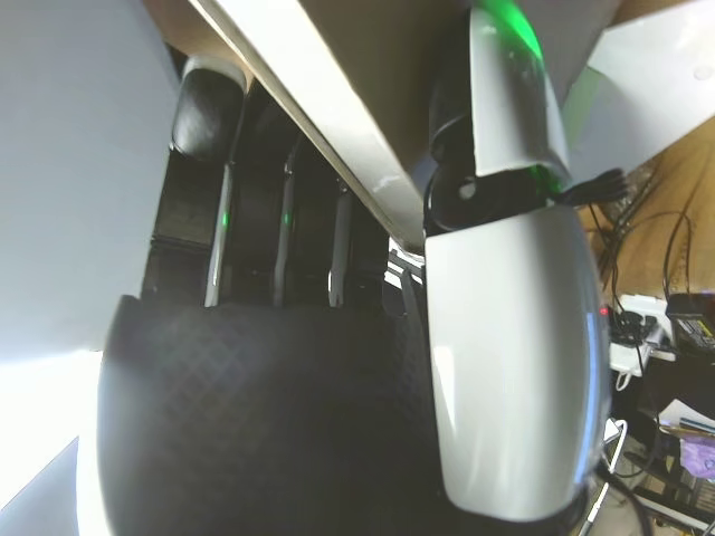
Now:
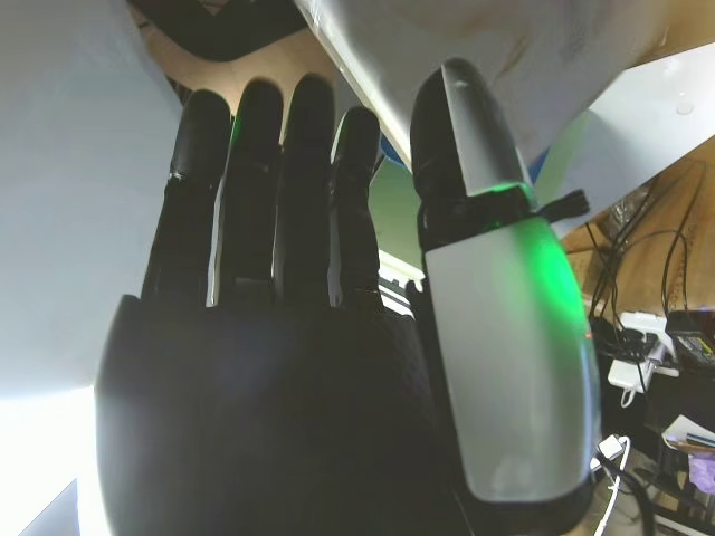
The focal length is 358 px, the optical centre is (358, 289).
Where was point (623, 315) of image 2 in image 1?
[623, 297]
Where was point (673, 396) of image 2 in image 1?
[668, 380]
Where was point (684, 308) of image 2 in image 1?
[686, 291]
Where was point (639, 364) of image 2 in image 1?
[638, 347]
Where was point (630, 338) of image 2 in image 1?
[629, 321]
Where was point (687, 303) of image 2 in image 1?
[689, 285]
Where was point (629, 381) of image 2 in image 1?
[626, 364]
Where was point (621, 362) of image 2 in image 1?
[619, 345]
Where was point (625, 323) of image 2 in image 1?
[624, 305]
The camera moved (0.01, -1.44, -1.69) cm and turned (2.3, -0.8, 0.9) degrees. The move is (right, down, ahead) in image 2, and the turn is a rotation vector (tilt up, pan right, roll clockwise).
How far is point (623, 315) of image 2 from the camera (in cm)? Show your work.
Match in image 1: (623, 297)
Lens distortion: too large to triangulate
Estimated depth ~ 63.8 cm
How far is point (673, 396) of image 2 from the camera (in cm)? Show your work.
Match in image 1: (668, 380)
Lens distortion: too large to triangulate
Estimated depth ~ 67.8 cm
